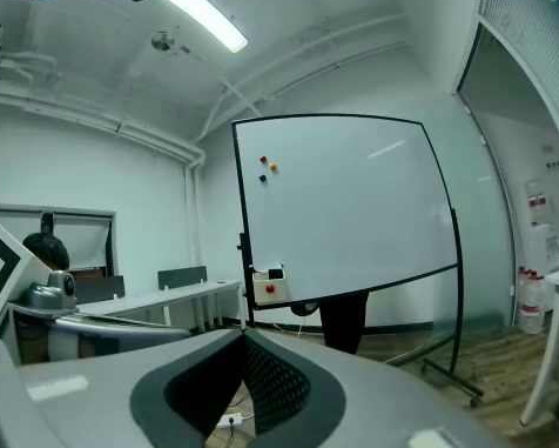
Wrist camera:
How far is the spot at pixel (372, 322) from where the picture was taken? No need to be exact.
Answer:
~6 ft
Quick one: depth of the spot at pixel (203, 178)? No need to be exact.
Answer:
~9 ft
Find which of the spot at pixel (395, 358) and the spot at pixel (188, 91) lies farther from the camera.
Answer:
The spot at pixel (188, 91)
